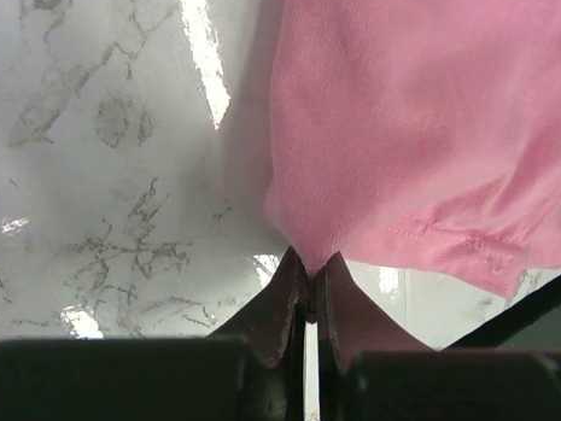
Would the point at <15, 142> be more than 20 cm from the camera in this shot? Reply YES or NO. NO
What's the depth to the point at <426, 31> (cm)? 13.4 cm
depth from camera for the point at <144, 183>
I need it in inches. 4.8 in
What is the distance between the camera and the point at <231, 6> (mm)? 109 mm
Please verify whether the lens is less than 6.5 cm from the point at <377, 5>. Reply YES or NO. NO
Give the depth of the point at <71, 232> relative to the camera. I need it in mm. 120 mm
